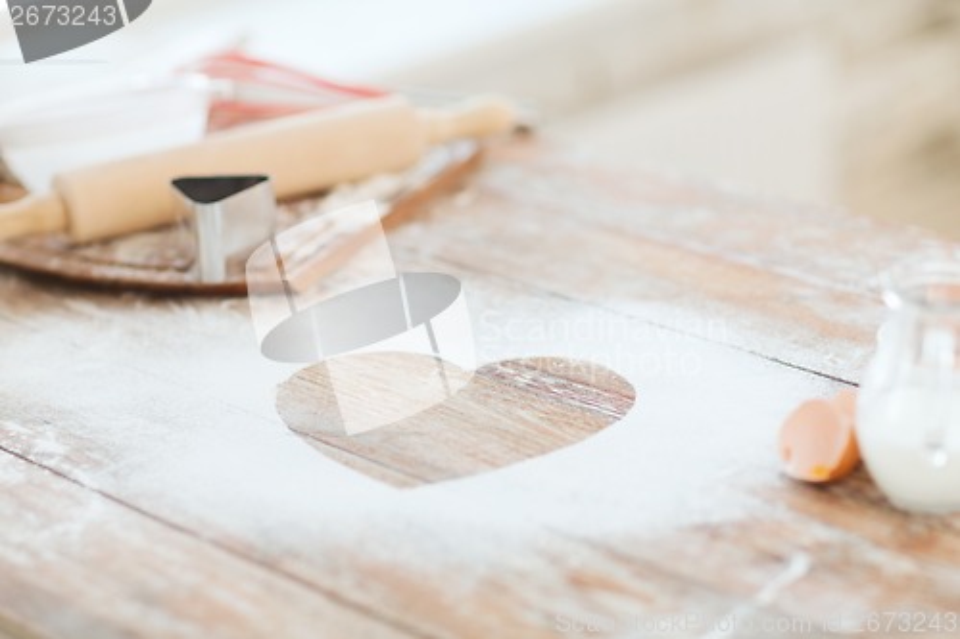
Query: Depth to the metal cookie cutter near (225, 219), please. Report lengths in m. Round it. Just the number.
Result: 1.47
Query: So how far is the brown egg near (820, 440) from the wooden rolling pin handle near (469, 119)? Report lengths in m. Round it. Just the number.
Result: 0.52
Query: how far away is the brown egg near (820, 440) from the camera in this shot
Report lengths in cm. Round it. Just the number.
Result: 122
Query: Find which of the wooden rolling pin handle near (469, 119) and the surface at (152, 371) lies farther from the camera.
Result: wooden rolling pin handle near (469, 119)
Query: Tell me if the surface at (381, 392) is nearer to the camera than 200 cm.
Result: Yes.
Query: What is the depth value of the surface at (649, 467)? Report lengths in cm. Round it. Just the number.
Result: 123
